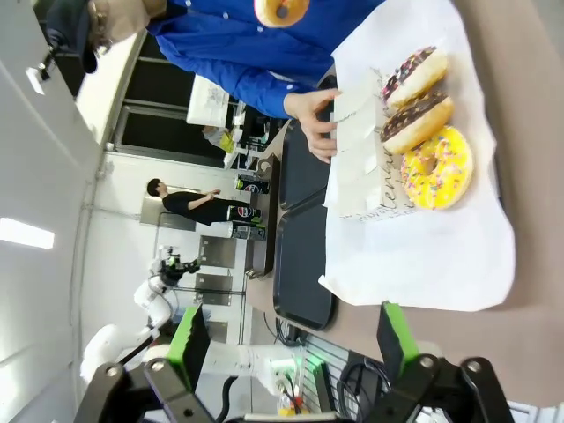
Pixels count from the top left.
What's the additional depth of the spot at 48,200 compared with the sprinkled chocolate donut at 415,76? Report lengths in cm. That's about 182cm.
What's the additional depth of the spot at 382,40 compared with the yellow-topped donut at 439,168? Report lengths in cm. That's about 12cm.
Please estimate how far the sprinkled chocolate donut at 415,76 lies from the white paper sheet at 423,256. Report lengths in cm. 19cm
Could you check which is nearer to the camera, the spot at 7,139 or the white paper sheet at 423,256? the white paper sheet at 423,256
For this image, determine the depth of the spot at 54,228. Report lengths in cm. That's 227cm.
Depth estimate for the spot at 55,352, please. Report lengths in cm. I'd say 237cm.
